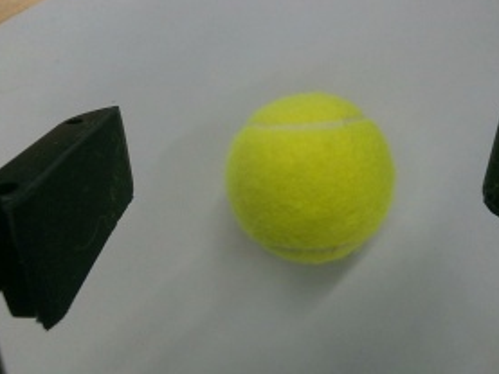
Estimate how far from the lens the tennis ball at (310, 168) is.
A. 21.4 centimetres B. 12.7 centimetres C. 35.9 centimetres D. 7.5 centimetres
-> B.
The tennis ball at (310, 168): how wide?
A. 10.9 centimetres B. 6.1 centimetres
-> B.
